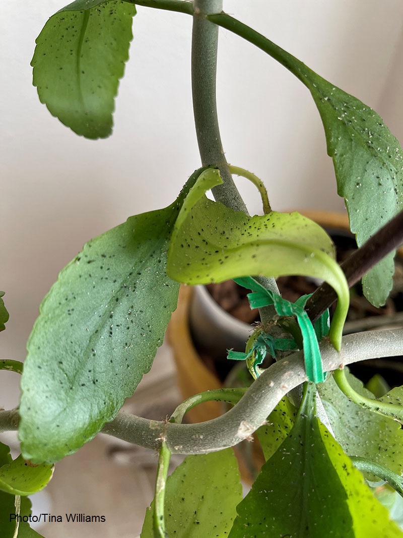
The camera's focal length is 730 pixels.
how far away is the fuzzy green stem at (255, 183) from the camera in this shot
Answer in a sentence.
The estimated depth of the fuzzy green stem at (255, 183) from the camera is 29.6 cm.

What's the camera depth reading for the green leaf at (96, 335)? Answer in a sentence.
The distance from the camera to the green leaf at (96, 335) is 24.0 cm.

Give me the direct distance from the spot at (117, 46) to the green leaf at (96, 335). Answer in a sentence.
A string stretched from the spot at (117, 46) to the green leaf at (96, 335) would measure 10.5 cm.

